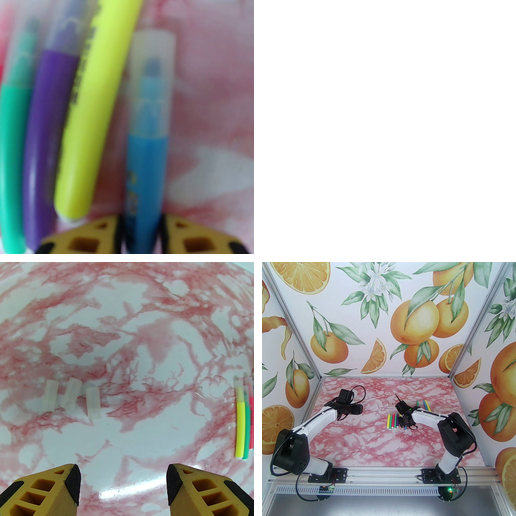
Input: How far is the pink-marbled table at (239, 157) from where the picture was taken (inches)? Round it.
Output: about 3 inches
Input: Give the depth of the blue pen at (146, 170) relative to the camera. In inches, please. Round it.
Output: about 3 inches
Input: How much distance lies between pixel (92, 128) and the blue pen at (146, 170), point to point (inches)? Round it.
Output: about 1 inch
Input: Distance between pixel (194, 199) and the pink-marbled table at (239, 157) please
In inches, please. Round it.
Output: about 1 inch
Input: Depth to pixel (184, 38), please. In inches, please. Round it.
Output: about 3 inches
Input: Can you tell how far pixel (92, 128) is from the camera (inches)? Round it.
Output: about 3 inches
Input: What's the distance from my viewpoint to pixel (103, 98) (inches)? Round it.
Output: about 3 inches
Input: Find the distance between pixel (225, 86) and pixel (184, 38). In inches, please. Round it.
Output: about 1 inch
